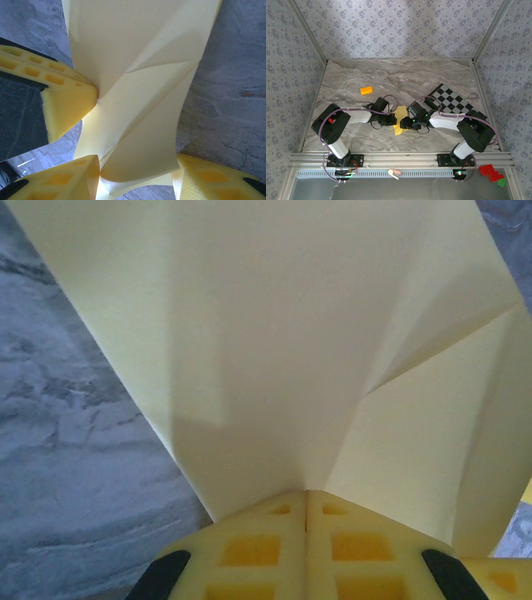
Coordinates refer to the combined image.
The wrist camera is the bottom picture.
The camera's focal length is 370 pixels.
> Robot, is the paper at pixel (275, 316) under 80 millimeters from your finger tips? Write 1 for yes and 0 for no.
1
